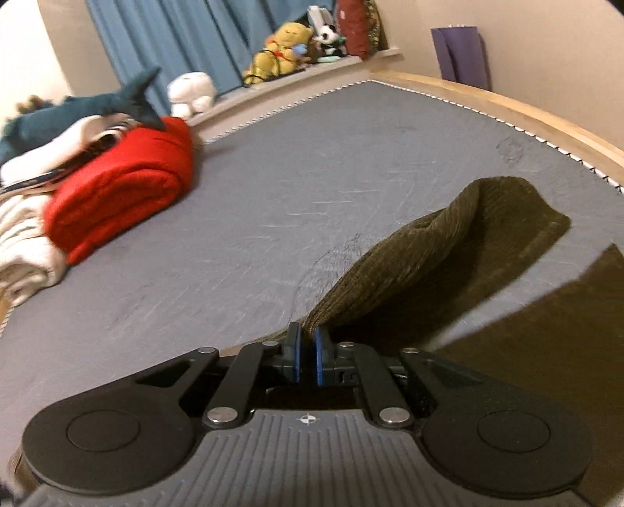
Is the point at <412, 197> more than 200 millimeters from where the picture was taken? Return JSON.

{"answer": true}

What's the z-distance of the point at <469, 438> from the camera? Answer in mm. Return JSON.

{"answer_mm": 50}

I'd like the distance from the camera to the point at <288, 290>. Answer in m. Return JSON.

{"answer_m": 0.413}

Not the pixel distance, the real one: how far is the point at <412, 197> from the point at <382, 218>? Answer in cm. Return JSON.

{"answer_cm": 7.6}

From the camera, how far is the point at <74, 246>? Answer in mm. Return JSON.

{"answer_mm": 837}

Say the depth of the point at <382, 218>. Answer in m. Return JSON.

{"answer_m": 0.458}

